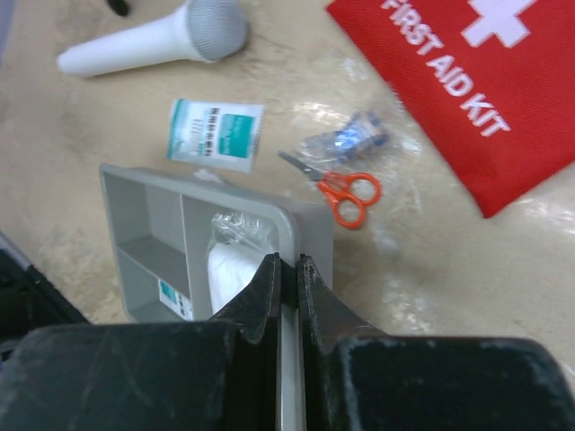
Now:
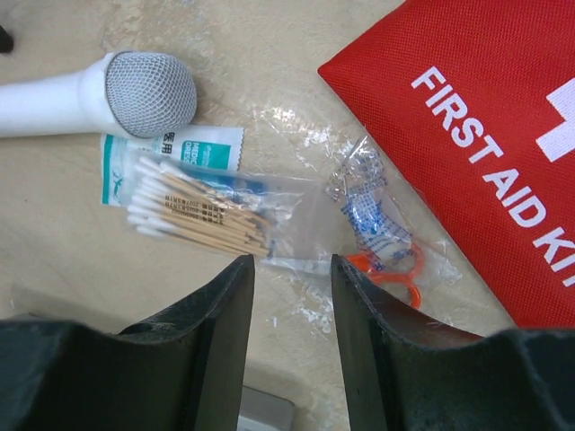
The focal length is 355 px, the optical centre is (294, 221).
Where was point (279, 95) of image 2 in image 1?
[302, 29]
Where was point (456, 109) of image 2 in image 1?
[411, 18]
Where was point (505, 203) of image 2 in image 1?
[443, 80]
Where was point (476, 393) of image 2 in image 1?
on the gripper
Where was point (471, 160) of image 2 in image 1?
[420, 53]
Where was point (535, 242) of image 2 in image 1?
[463, 106]
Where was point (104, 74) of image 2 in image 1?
[187, 9]
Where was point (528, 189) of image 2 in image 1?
[458, 69]
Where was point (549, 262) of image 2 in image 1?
[472, 120]
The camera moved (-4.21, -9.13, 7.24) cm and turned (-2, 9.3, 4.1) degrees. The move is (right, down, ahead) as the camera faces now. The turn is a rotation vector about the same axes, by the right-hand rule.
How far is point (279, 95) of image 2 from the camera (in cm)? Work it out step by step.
Match in image 1: (302, 29)
Lens distortion: small
Without the rotation = (302, 29) rotated by (2, -9.3, -4.1) degrees = (229, 12)
Disparity in y = 12 - 95 = -83 px
Pixels from centre = 12 - 221 = -209 px
Depth = (focal length · move down - pixels from centre · move ahead) / disparity = (355 · (-9.13) - (-209) · 7.24) / (-83) = (-3241.15 - (-1513.16)) / (-83) = -1727.99 / (-83) = 20.8 cm
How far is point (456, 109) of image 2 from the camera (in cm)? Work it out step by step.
Match in image 1: (411, 18)
Lens distortion: small
Without the rotation = (411, 18) rotated by (2, -9.3, -4.1) degrees = (337, 3)
Disparity in x = 337 - 456 = -119 px
Pixels from centre = 337 - 294 = 43 px
Depth = (focal length · move right - pixels from centre · move ahead) / disparity = (355 · (-4.21) - 43 · 7.24) / (-119) = (-1494.55 - 311.32) / (-119) = -1805.87 / (-119) = 15.2 cm
